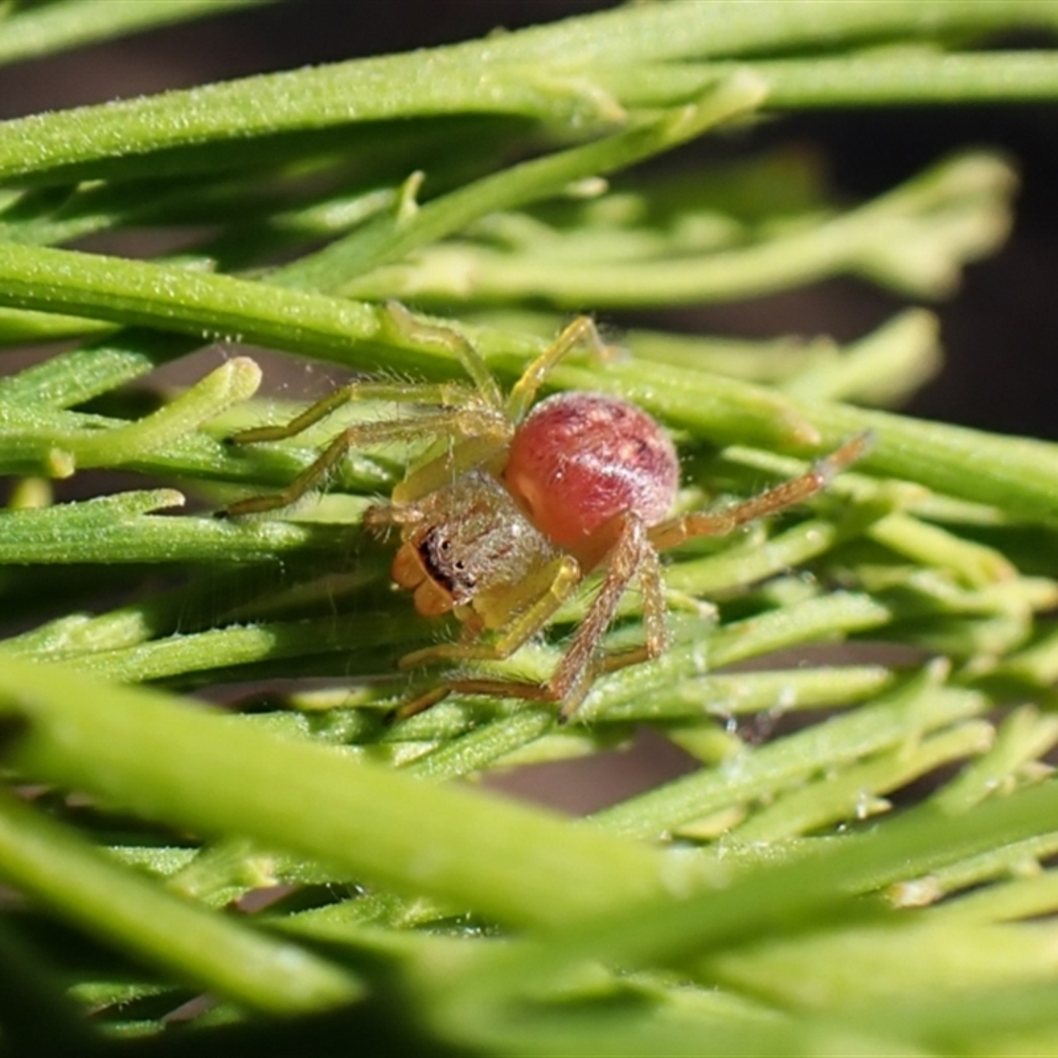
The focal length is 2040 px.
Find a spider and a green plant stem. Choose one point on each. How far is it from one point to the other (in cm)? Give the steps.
Spider: pixel (524, 509), depth ~ 4.2 cm
Green plant stem: pixel (794, 758), depth ~ 3.4 cm
Offset across the image ~ 0.6 cm
Depth offset = 4.2 - 3.4 = 0.8 cm
Distance = sqrt(offset across the image**2 + depth offset**2) = sqrt(0.6**2 + 0.8**2) = 1.0 cm
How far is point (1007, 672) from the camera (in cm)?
3.7
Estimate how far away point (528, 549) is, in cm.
4.1
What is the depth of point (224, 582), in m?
0.03
